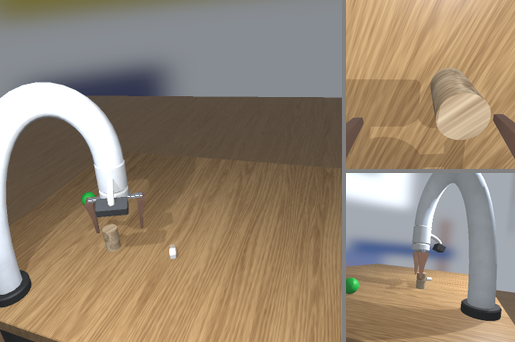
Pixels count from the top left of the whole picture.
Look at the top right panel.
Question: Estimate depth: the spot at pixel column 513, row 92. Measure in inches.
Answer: 6.0 in

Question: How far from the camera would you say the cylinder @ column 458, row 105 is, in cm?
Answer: 9.2 cm

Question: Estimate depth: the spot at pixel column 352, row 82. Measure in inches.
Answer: 5.5 in

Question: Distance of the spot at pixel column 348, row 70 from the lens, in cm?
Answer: 13.5 cm

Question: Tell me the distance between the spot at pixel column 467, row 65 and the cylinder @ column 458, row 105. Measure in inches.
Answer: 2.3 in

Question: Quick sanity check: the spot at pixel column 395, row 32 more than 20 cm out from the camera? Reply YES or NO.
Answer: NO

